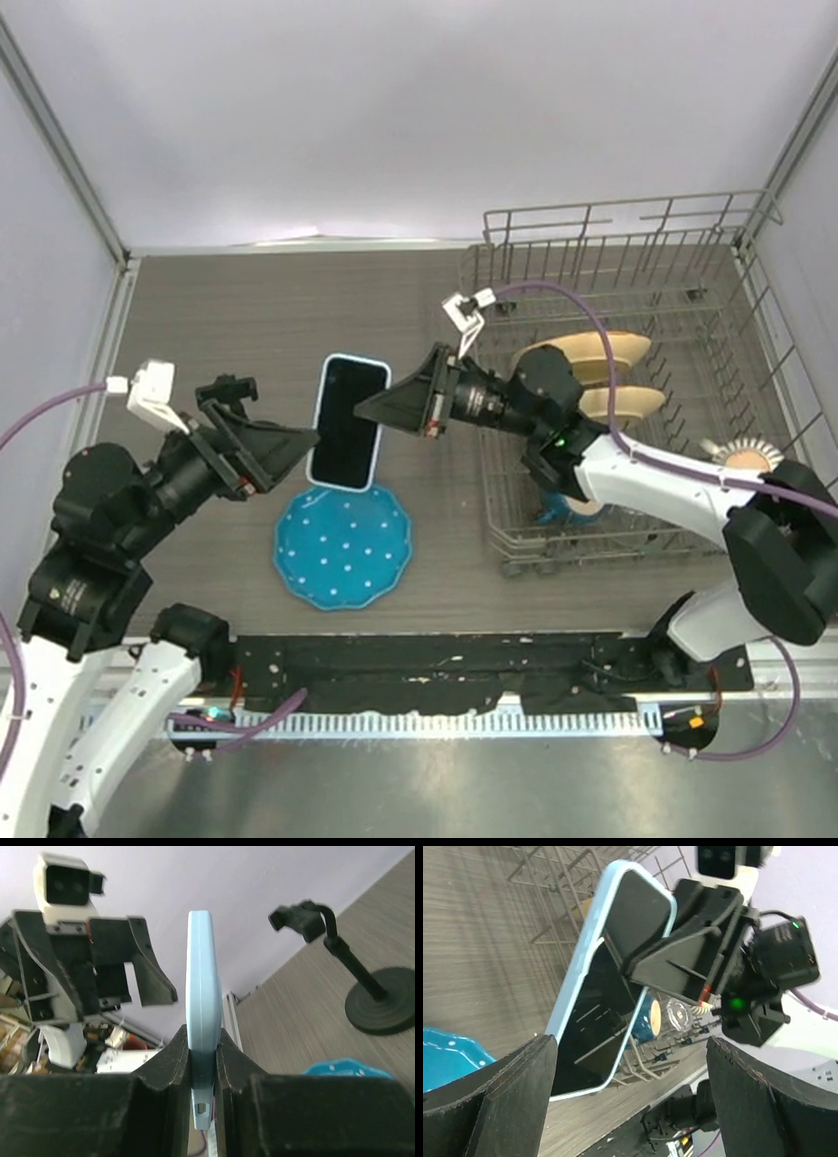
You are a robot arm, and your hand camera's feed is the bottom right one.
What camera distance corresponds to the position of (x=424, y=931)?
0.410 meters

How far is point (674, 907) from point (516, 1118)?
180 mm

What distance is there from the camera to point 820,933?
0.732 meters

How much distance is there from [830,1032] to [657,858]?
0.745m

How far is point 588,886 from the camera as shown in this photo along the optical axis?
71.4 cm

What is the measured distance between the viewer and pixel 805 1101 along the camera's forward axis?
0.071m

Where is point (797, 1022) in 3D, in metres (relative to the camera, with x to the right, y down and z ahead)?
(0.199, 0.025, 0.371)

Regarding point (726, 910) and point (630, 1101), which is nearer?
point (726, 910)

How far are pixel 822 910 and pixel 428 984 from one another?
795 mm

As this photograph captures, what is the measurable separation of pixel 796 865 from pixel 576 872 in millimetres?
520

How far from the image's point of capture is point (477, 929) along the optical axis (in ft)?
1.544

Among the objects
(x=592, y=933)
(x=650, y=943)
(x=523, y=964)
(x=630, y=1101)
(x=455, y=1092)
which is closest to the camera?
(x=455, y=1092)

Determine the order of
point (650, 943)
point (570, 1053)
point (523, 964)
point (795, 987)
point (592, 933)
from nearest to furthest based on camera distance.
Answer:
point (592, 933) < point (570, 1053) < point (650, 943) < point (795, 987) < point (523, 964)

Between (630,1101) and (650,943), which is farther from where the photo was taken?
(630,1101)

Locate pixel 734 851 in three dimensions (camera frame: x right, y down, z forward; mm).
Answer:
(89, -129, 267)

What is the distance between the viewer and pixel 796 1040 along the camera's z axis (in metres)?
0.382

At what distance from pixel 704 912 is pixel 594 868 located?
0.582m

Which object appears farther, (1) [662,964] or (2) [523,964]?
(2) [523,964]

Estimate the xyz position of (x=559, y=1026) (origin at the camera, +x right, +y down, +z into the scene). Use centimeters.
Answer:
(-4.1, 1.4, 18.4)

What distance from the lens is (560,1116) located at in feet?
1.541

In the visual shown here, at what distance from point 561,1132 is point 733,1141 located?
40.6cm

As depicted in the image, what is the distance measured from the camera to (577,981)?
0.179 m

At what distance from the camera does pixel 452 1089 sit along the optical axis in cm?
8.3
